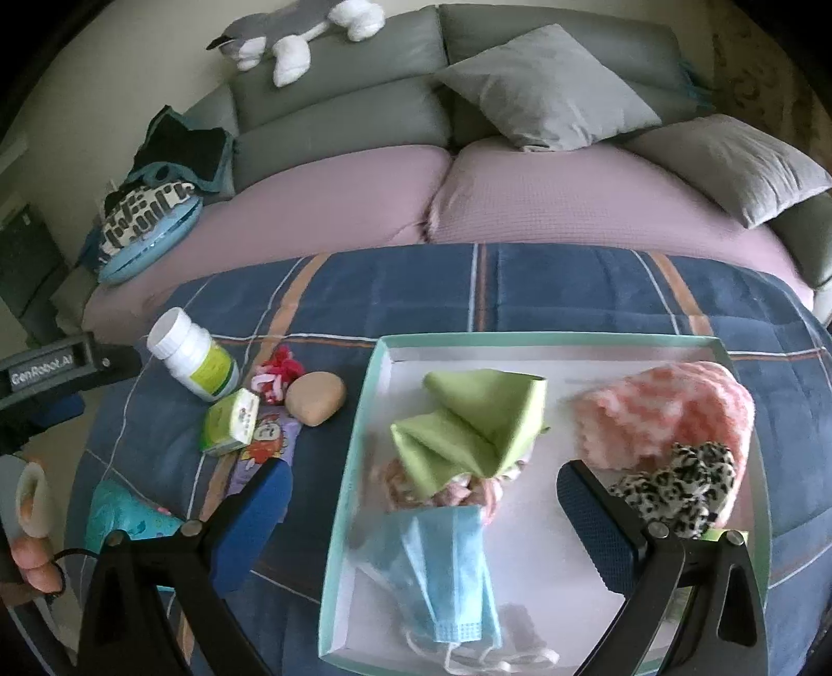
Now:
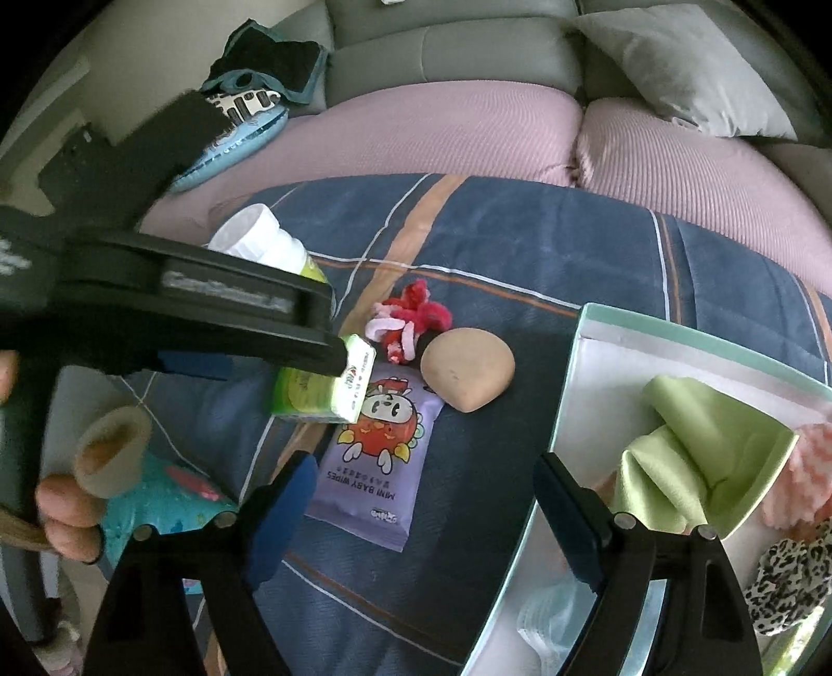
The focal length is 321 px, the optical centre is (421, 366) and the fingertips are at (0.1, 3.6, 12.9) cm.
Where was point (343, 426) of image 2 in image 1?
[243, 449]
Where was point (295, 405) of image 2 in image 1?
[213, 440]
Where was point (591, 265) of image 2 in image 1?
[407, 306]
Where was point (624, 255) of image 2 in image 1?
[438, 290]
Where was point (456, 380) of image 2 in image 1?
[301, 406]
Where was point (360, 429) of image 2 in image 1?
[253, 449]
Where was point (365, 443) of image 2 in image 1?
[256, 457]
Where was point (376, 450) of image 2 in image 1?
[263, 459]
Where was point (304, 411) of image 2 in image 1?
[218, 442]
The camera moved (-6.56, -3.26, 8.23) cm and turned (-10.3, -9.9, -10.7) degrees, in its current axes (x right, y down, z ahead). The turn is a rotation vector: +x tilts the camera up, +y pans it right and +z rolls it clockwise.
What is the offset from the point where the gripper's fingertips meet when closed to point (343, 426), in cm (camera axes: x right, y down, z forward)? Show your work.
Same point in image 1: (243, 449)
Lens distortion: too large to triangulate
Estimated depth ≈ 17.0 cm
Right of the camera ≈ -4.3 cm
Down from the camera ≈ 3.3 cm
From the fingertips = (right, down, depth) - fingertips = (-4.3, 3.3, 17.0) - (0.1, 3.6, 12.9) = (-4.4, -0.3, 4.1) cm
Would closing now pinch that exact spot? no
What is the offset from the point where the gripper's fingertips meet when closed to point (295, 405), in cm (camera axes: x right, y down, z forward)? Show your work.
Same point in image 1: (213, 440)
Lens distortion: too large to triangulate
Estimated depth ≈ 16.8 cm
Right of the camera ≈ -7.0 cm
Down from the camera ≈ 2.1 cm
From the fingertips = (right, down, depth) - fingertips = (-7.0, 2.1, 16.8) - (0.1, 3.6, 12.9) = (-7.1, -1.5, 3.9) cm
Would closing now pinch that exact spot? no
